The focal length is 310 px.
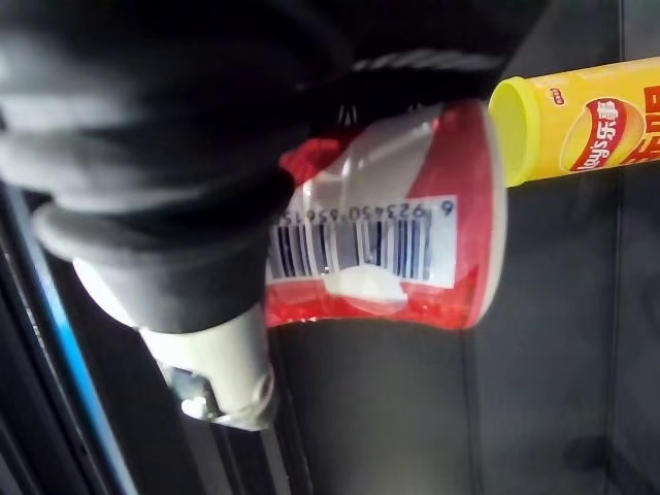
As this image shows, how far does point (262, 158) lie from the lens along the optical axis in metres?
0.058

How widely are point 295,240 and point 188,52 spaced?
0.159 ft

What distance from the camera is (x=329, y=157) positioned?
81mm

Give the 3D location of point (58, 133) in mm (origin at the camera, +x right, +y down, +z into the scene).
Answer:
(-38, -18, 45)

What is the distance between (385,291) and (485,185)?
0.034 meters

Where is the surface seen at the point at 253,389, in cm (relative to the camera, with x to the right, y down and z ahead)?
(-1.8, 3.5, 8.3)

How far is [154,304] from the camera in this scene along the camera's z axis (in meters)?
0.065

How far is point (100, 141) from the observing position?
45 millimetres

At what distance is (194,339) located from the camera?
0.072 m

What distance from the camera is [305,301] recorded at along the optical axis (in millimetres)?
89

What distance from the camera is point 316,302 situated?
88 millimetres

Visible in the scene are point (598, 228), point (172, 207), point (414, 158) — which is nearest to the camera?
point (172, 207)

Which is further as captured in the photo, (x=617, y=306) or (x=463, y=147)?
(x=617, y=306)

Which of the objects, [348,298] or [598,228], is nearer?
[348,298]

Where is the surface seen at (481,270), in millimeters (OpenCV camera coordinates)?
(38, 3, 74)

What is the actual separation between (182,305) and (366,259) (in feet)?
0.146

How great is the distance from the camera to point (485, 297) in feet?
0.255

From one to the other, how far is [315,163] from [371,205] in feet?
0.063

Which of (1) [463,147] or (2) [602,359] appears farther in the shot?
(2) [602,359]

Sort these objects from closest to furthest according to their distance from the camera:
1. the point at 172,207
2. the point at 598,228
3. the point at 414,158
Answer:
the point at 172,207
the point at 414,158
the point at 598,228

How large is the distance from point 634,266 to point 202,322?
49.7 cm

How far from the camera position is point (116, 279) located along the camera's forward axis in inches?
2.38

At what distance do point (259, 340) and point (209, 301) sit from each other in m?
0.019
